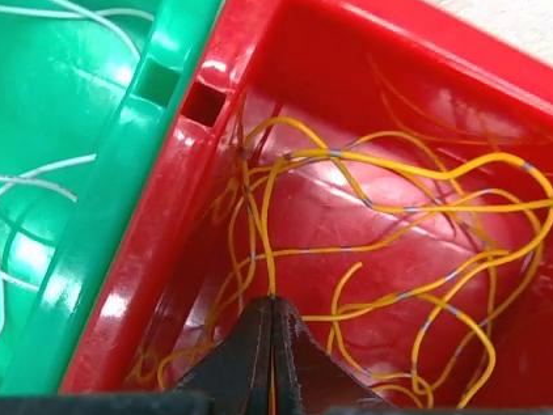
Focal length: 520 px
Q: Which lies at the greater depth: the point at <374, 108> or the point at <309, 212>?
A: point at <309, 212>
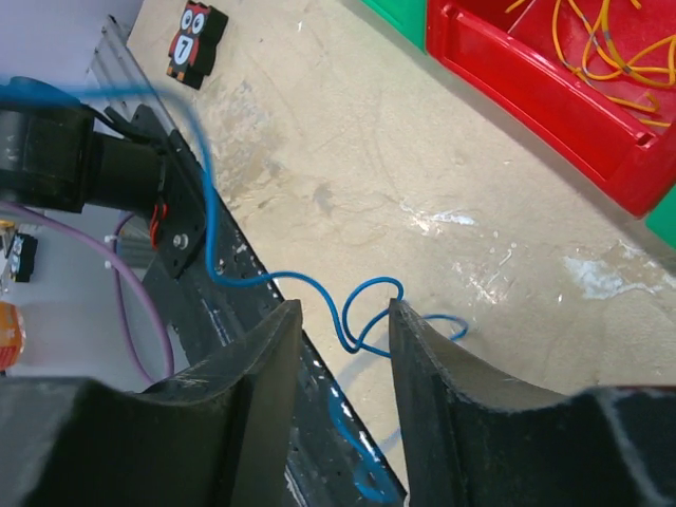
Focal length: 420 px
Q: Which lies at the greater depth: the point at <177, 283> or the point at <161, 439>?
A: point at <177, 283>
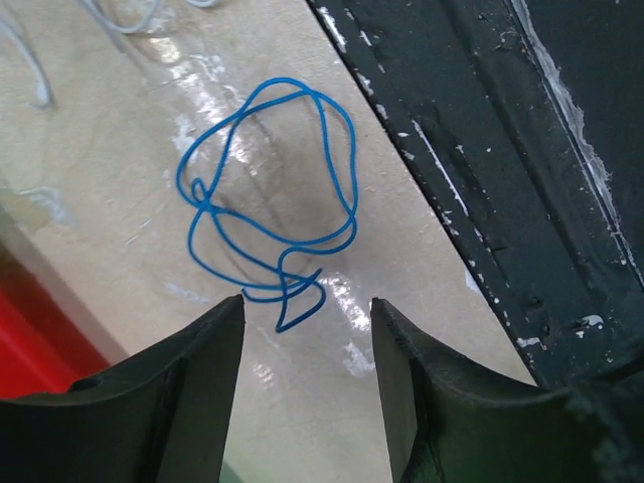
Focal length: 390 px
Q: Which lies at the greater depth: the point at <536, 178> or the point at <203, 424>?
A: point at <536, 178>
